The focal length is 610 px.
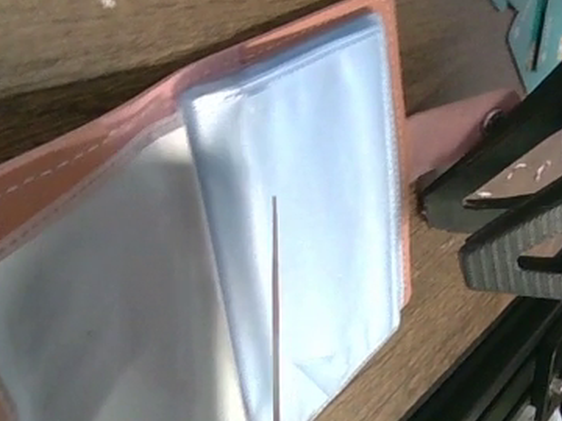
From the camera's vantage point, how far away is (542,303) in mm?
376

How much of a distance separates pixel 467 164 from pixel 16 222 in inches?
6.02

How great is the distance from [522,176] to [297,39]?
18.5cm

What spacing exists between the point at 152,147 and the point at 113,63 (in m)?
0.017

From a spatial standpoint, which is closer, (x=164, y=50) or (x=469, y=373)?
(x=164, y=50)

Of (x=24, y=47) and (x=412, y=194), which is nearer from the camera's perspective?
(x=24, y=47)

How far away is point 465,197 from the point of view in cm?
21.2

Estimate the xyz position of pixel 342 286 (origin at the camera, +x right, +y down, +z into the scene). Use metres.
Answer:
(0.017, 0.021, 0.165)

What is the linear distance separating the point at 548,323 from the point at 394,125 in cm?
26.4

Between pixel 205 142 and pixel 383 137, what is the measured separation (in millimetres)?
64

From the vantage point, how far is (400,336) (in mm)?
228

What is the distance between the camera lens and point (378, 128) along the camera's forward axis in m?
0.164

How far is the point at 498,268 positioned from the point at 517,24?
114 millimetres

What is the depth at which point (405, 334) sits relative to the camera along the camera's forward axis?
0.232 meters

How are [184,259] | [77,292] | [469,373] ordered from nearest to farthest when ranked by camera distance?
[77,292] → [184,259] → [469,373]

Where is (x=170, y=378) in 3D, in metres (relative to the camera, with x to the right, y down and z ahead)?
(-0.022, 0.033, 0.119)

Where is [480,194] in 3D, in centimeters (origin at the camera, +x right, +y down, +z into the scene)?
(8.2, -0.7, 25.6)

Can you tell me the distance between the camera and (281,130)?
13.5 cm

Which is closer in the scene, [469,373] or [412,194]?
[412,194]

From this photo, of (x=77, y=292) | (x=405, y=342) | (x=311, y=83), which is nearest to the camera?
(x=77, y=292)

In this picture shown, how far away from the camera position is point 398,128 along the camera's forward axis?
18.6cm

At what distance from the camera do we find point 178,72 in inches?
4.74

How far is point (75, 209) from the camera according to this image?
0.098 metres
